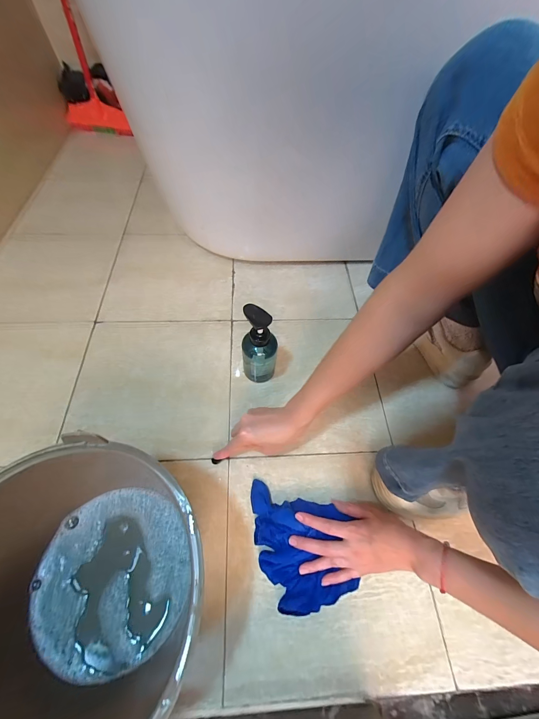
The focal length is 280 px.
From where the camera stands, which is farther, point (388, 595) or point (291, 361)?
point (291, 361)

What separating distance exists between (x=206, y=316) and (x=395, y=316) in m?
0.432

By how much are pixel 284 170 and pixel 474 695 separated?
2.715ft

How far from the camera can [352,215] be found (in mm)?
645

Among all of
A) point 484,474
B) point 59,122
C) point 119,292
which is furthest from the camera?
point 59,122

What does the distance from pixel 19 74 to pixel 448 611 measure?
1.701 meters

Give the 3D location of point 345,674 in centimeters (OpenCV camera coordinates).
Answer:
(9.9, 41.1, 36.0)

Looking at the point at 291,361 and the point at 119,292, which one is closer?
the point at 291,361

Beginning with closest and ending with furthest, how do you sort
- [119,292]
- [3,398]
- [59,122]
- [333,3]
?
[333,3]
[3,398]
[119,292]
[59,122]

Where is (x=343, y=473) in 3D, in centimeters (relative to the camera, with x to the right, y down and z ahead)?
(12.9, 19.9, 48.2)

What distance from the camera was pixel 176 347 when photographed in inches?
23.37

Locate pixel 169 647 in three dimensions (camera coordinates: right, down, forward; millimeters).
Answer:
(-122, 349, 335)

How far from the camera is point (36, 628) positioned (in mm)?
342

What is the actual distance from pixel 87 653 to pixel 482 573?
478 millimetres

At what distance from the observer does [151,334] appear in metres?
0.604

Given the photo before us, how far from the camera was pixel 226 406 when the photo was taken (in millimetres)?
536

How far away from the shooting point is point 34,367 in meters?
0.549

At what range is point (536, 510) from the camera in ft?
0.410

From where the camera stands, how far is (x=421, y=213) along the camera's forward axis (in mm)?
383

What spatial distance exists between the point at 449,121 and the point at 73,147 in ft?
4.328

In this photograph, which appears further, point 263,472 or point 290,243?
point 290,243

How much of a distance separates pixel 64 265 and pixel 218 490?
0.680 meters

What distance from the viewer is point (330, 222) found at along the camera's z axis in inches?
25.57
